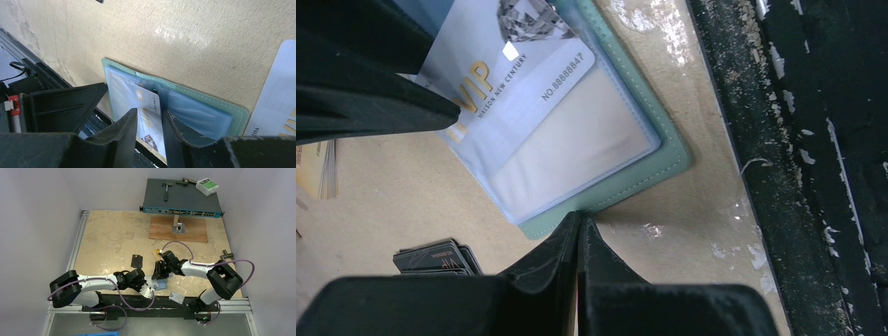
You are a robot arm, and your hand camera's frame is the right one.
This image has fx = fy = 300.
For this image, determine the depth of the black base rail at (784, 139).
10.6 cm
Say the depth of the silver credit card at (505, 77).
12.3 cm
what is the distance from camera to the teal card holder at (630, 176) minus the distance to the surface at (858, 54)
4.6 cm
Range to the surface at (579, 121)?
12.7 cm
Which object has the greater depth, the black wallet-like rectangle at (432, 255) or the surface at (775, 258)?
The black wallet-like rectangle at (432, 255)
Distance from camera to the surface at (819, 162): does it exceed 7 cm?
Yes
